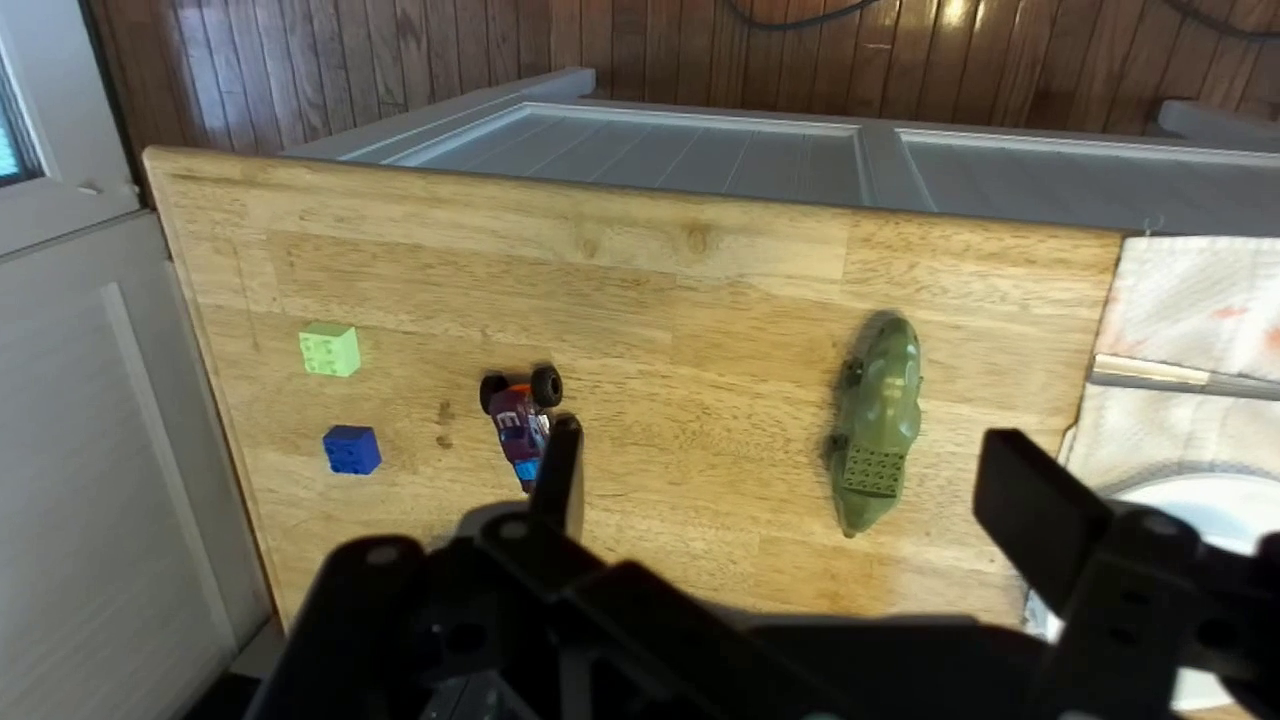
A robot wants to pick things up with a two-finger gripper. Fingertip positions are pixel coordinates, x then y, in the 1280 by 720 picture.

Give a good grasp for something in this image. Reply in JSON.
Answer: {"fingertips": [[288, 329], [382, 360]]}

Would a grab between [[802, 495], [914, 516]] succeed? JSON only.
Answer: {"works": false, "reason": "off_balance"}

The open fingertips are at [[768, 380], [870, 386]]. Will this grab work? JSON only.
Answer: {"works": false, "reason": "finger_hits_object"}

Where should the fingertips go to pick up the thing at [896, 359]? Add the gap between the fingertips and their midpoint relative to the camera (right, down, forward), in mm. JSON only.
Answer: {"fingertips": [[824, 426], [924, 444]], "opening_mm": 58, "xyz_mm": [136, 42, 436]}

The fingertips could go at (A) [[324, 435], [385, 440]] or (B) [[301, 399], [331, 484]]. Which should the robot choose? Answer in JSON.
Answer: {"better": "A", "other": "misses"}

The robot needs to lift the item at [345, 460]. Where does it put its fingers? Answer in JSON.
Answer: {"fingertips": [[315, 416], [396, 476]]}

